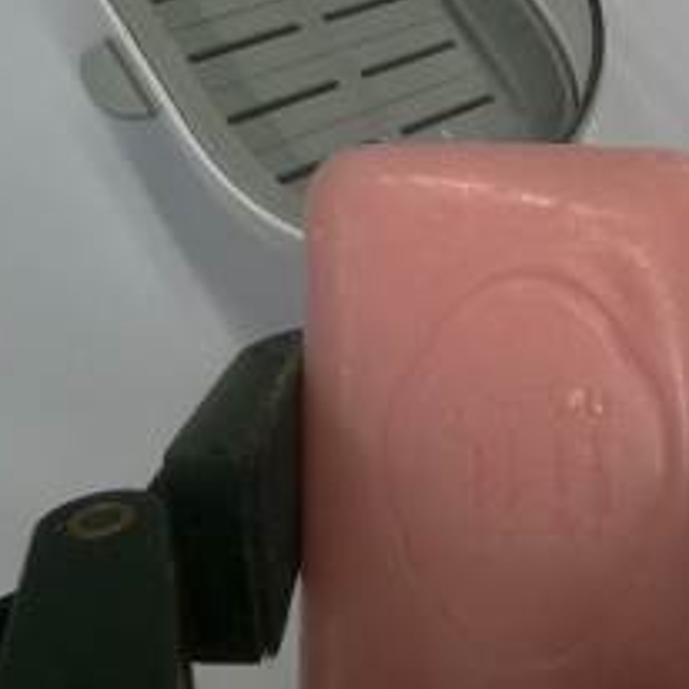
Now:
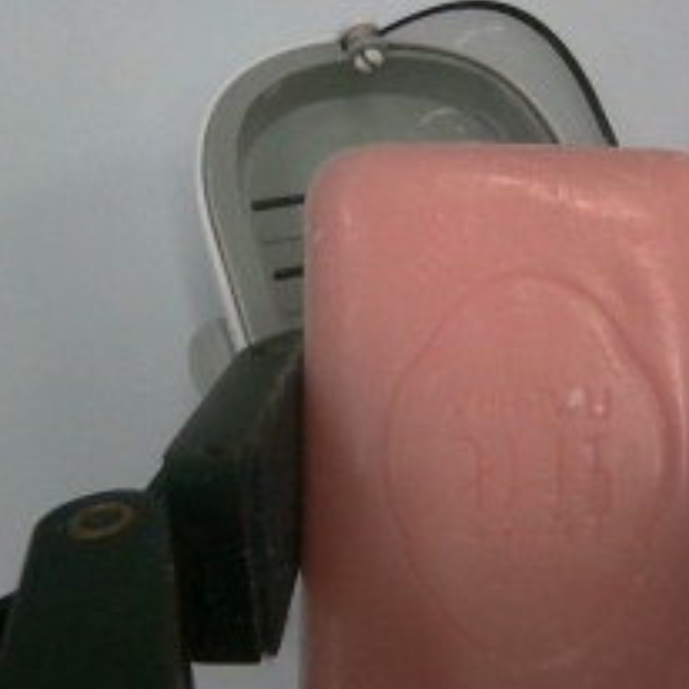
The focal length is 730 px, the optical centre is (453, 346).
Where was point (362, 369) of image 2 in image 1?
moved
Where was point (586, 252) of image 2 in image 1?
moved
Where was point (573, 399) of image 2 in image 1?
moved
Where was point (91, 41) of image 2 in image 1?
out of view
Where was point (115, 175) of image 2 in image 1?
out of view
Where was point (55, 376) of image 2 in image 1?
out of view
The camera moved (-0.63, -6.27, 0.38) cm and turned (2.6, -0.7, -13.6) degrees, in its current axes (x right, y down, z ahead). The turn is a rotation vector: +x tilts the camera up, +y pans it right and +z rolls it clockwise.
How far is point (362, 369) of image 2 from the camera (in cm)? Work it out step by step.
Match in image 1: it moved, so can't triangulate
Estimated depth ≈ 7.7 cm
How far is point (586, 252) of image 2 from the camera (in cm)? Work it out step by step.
Match in image 1: it moved, so can't triangulate
Estimated depth ≈ 7.7 cm
